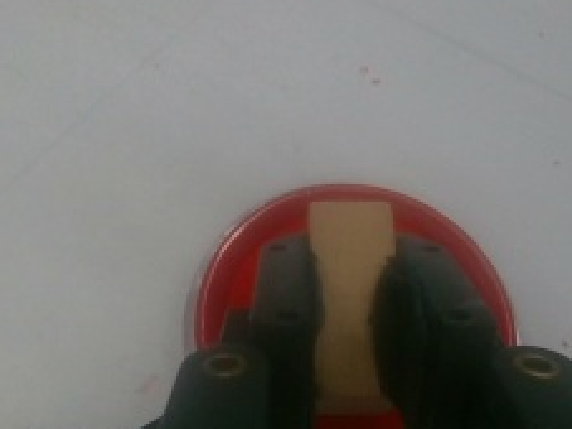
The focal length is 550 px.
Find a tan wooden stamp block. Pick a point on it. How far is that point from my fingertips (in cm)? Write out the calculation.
Where the fingertips would meet: pixel (347, 296), depth: about 11.2 cm
Tan wooden stamp block: pixel (351, 304), depth: about 9.4 cm
Forward = object depth - fingertip depth = 9.4 - 11.2 = -1.8 cm
Right of the fingertips: about -0.1 cm
Down from the fingertips: about 0.0 cm
Straight-line distance = sqrt(forward^2 + right^2 + down^2) = sqrt((-1.8)^2 + (-0.1)^2 + 0.0^2) = 1.8 cm
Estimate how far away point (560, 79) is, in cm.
19.1
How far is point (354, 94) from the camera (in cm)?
18.0
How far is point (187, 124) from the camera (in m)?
0.169
